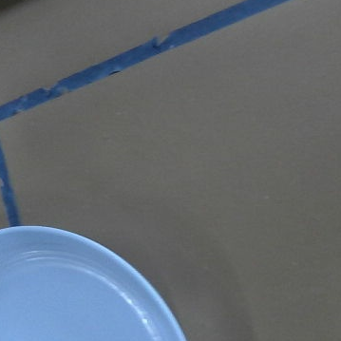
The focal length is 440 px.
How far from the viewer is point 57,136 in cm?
28.6

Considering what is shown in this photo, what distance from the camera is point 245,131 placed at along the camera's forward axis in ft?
0.824

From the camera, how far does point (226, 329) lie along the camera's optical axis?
0.248 m

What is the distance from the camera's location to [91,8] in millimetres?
282

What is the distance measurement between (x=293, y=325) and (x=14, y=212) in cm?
19.0

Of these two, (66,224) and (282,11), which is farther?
(66,224)

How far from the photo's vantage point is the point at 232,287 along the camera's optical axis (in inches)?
9.78

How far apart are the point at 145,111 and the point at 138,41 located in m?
0.043

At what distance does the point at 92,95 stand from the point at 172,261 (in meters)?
0.115

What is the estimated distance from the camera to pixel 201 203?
25.6 cm

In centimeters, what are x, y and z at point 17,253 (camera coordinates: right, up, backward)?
(-9.8, -5.4, -27.8)

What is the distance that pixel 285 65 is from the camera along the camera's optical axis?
246 mm

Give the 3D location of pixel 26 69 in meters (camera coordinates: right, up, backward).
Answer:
(-0.096, 0.067, -0.294)

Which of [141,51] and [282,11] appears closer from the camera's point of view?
[282,11]

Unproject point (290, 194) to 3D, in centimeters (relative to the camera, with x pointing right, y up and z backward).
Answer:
(6.6, -1.4, -24.3)

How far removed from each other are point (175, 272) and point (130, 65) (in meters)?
0.129

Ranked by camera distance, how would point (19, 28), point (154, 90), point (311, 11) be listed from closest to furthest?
point (311, 11)
point (154, 90)
point (19, 28)

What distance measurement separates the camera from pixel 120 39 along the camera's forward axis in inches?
10.84

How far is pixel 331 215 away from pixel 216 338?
94 millimetres

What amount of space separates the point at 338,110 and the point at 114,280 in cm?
16.0

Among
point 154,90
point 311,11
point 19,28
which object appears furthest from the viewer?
point 19,28

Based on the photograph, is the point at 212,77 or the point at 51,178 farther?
the point at 51,178

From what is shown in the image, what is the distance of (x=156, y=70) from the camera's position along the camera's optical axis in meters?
0.268
